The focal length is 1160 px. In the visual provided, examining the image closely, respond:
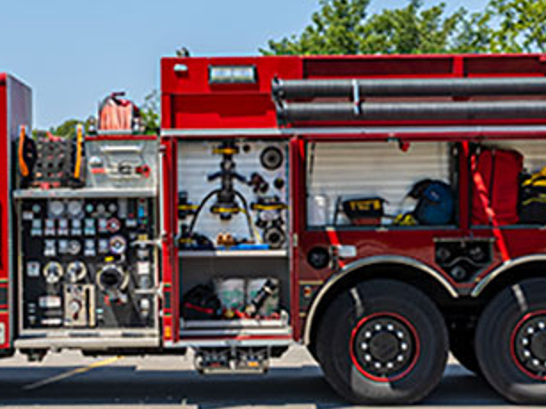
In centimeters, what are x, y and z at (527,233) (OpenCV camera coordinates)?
(211, 24, 986)

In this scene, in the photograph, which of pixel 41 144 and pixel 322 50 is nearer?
pixel 41 144

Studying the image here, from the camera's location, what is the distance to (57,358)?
1329cm

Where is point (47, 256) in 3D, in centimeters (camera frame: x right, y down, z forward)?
(-190, 44, 971)

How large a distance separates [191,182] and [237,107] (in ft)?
2.43

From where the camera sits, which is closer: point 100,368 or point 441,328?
point 441,328

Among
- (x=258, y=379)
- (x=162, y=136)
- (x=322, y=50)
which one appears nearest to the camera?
(x=162, y=136)

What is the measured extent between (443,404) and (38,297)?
355 cm

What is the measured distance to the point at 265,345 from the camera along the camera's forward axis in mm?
9750

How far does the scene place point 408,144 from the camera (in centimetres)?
982

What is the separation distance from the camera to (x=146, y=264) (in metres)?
9.79

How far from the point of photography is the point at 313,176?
32.3 ft

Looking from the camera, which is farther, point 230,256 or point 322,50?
point 322,50

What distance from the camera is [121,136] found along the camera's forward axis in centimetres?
982

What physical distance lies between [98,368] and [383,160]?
13.9 ft

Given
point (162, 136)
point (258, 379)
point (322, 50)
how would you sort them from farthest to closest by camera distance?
point (322, 50) → point (258, 379) → point (162, 136)

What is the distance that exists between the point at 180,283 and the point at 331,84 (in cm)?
210

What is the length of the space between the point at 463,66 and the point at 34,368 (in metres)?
5.62

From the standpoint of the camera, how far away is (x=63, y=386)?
10.9 meters

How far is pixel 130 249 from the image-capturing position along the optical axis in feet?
32.1

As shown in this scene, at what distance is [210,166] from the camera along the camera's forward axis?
32.2ft

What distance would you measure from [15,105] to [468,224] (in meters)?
3.95

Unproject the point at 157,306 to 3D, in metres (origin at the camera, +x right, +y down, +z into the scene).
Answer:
(-0.97, 0.86, 9.73)
